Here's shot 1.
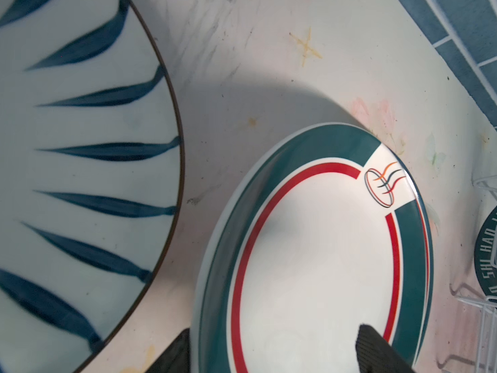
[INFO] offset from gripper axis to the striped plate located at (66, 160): 8.9 cm left, then 6.1 cm up
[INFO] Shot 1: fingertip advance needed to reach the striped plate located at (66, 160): 3.5 cm
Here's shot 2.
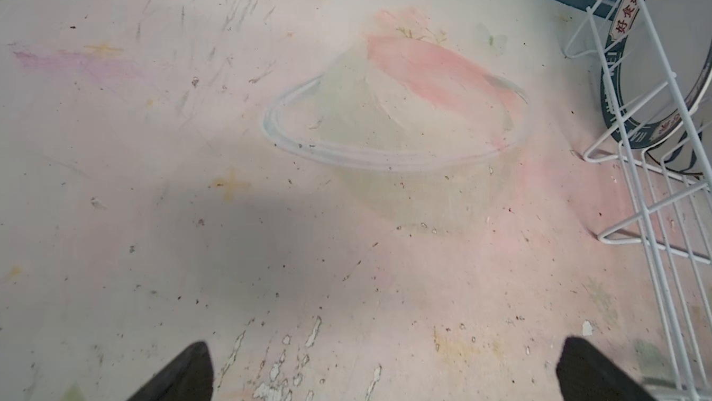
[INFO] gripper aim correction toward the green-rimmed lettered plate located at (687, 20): 26.0 cm right, then 4.5 cm up
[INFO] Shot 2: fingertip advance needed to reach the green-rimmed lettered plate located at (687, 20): 25.1 cm
